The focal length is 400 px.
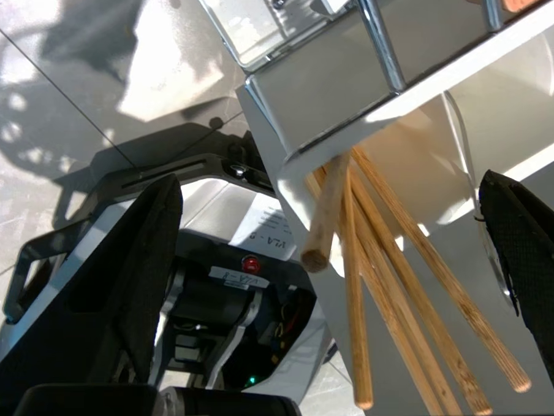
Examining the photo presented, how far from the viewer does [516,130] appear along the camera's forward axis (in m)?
0.197

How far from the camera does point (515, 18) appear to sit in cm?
14.5

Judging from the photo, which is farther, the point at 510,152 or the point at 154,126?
the point at 154,126

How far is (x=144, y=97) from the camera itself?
2.362 ft

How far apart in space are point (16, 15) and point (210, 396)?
0.623 m

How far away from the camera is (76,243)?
58.0cm

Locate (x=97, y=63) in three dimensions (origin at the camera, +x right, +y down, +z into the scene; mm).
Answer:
(-297, -240, 680)

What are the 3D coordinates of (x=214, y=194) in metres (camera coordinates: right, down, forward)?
(-0.085, -0.018, 0.558)

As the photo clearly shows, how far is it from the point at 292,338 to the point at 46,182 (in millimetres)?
554

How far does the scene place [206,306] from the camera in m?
0.717

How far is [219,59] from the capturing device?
2.317 feet

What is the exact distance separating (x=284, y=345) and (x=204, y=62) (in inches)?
21.65

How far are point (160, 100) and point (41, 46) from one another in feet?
0.632

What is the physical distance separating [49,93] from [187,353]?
528 millimetres

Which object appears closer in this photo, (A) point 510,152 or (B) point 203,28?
(A) point 510,152

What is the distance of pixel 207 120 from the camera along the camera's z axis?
75.8 centimetres

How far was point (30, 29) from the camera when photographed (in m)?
0.638

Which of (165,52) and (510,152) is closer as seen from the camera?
(510,152)

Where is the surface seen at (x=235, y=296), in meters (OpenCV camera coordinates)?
(-0.073, 0.159, 0.721)

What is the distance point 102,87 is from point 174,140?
0.148m

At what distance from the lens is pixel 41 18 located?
632 mm
